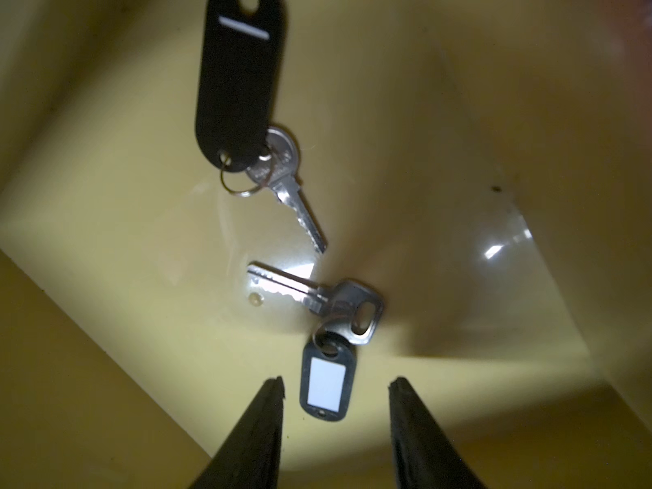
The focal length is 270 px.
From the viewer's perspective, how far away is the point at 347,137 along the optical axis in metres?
0.087

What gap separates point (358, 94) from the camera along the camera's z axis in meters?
0.082

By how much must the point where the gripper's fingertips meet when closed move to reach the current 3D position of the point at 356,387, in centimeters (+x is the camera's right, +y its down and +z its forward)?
(1.1, 1.1, 2.8)

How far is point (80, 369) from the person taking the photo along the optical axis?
0.133 metres

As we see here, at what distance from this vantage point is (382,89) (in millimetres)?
80

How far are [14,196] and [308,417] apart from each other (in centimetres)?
15.5

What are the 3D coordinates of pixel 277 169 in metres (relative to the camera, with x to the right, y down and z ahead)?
(-0.016, -0.023, 0.090)

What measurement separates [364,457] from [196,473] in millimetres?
95

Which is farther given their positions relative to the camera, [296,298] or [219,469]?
[296,298]

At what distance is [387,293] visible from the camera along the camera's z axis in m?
0.104

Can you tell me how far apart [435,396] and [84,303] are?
0.164m

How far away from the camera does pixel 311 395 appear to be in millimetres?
125

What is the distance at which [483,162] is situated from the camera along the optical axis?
0.080m

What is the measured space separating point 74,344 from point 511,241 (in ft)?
0.630

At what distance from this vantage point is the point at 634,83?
0.066 m

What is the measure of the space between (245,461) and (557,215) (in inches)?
4.13

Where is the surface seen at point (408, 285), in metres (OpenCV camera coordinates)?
(0.030, 0.014, 0.100)

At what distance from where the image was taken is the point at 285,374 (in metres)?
0.131

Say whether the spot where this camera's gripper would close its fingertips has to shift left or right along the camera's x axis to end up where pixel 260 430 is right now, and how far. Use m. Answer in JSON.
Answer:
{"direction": "left", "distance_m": 0.020}

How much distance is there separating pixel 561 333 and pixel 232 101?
12.9 centimetres

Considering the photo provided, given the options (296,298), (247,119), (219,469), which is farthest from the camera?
(296,298)

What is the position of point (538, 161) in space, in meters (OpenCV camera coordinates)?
(0.061, -0.022, 0.077)

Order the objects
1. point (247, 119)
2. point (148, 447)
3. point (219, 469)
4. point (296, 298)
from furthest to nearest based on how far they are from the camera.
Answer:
1. point (148, 447)
2. point (296, 298)
3. point (247, 119)
4. point (219, 469)

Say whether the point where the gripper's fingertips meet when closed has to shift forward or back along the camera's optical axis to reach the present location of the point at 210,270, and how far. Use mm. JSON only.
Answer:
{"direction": "forward", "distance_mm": 19}

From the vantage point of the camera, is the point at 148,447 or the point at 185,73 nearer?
the point at 185,73

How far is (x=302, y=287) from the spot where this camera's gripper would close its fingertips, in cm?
3.8

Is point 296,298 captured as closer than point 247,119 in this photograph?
No
